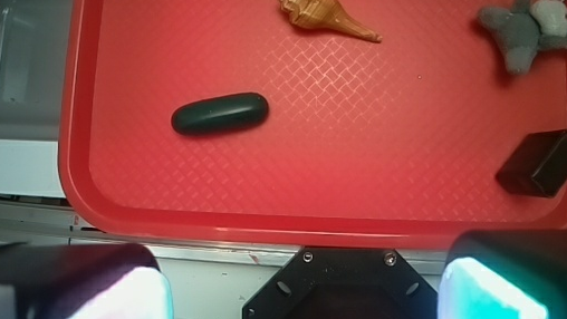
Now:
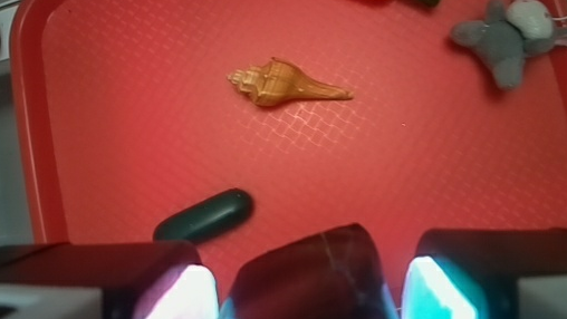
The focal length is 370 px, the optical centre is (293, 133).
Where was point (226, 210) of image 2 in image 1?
[242, 108]
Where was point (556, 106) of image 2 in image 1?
[560, 98]
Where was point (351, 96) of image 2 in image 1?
[379, 40]
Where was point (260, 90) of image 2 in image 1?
[302, 10]
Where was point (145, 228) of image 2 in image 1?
[165, 111]
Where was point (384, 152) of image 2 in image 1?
[396, 97]
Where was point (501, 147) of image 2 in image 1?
[501, 121]
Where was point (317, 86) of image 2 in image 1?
[352, 22]
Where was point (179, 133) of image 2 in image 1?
[218, 34]
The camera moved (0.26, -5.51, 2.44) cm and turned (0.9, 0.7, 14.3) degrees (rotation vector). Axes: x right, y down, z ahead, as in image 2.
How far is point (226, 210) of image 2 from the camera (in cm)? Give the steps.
In image 1: (242, 108)
Lens distortion: small
Without the rotation = (242, 108) rotated by (-0.9, -0.7, -14.3) degrees = (234, 128)
Parallax in y = 128 - 210 = -82 px
Pixels from centre = 128 - 133 = -5 px
Depth = (focal length * move down - pixels from centre * move ahead) / parallax = (370 * (-5.51) - (-5) * 2.44) / (-82) = (-2038.7 - (-12.2)) / (-82) = -2026.5 / (-82) = 24.7 cm
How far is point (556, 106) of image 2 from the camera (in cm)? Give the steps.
In image 1: (560, 98)
Lens distortion: too large to triangulate
Depth by eye ~ 26.2 cm
